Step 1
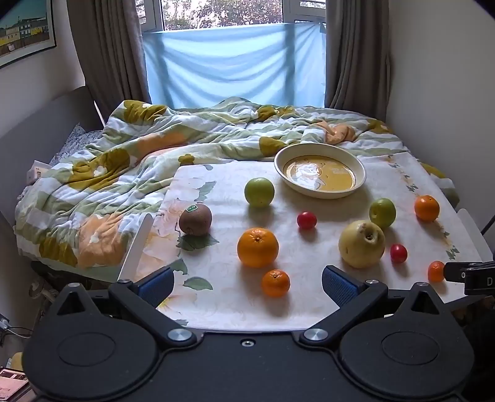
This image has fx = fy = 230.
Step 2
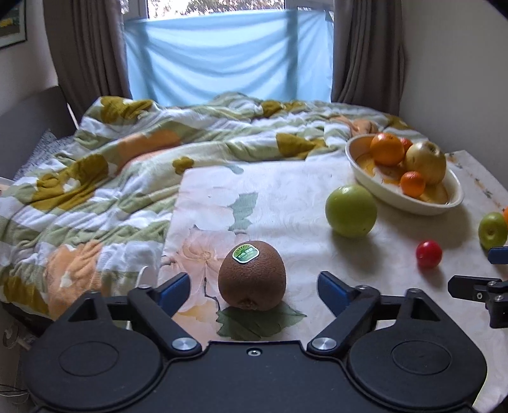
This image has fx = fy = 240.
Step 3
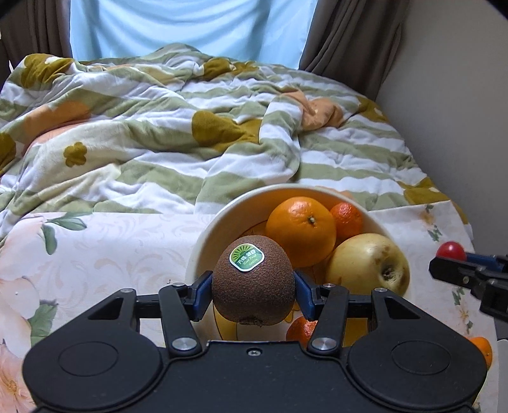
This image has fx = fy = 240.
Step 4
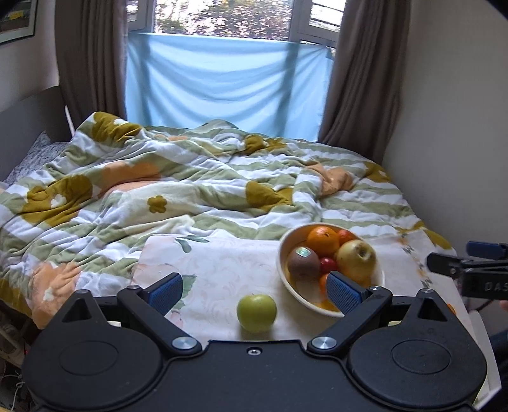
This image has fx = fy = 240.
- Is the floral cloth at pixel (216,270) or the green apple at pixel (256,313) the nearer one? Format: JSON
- {"value": "green apple"}
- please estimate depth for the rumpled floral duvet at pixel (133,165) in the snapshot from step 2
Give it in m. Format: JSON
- {"value_m": 0.669}
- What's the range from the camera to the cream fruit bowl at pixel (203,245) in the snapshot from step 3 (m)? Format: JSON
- {"value_m": 0.167}
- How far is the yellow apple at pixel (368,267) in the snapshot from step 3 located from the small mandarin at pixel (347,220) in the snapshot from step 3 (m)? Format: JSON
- {"value_m": 0.057}
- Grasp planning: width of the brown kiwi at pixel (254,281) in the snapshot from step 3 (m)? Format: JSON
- {"value_m": 0.045}
